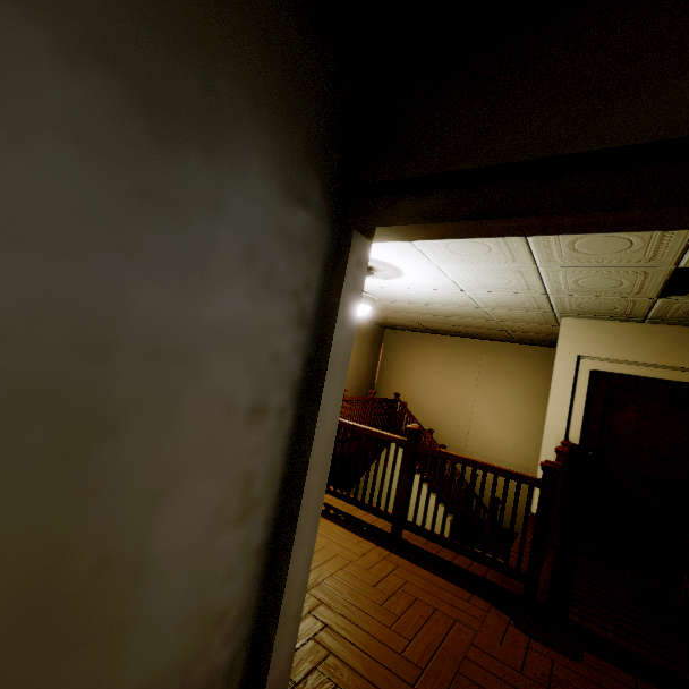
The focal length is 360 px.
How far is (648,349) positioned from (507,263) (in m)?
2.71

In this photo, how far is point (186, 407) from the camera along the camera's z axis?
1.05 meters

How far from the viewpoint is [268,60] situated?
113cm

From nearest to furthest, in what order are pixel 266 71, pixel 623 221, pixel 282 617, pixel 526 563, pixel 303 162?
pixel 623 221 < pixel 266 71 < pixel 303 162 < pixel 282 617 < pixel 526 563

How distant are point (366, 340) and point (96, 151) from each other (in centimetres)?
937

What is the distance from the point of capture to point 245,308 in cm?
118

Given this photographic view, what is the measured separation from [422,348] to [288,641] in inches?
355

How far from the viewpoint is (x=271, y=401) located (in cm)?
132

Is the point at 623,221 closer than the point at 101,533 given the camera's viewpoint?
No

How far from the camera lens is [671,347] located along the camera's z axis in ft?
14.6

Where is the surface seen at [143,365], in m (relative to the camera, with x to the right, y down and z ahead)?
(-0.52, 0.05, 0.94)

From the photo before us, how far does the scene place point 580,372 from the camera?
4.96 m

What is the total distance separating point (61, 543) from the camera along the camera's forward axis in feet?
2.77

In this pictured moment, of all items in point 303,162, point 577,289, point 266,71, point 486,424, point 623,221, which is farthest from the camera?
point 486,424

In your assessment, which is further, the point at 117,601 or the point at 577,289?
the point at 577,289

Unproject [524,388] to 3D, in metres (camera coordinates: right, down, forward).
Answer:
(4.25, 1.03, 8.50)

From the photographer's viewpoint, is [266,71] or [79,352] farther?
[266,71]

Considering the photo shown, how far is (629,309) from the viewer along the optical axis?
420 centimetres

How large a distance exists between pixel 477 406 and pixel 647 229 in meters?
8.58

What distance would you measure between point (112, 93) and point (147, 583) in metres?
1.24

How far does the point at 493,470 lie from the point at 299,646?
1966mm

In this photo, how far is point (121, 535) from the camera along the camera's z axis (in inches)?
37.5

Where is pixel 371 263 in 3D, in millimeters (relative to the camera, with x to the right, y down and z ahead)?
(322, -977, 4363)
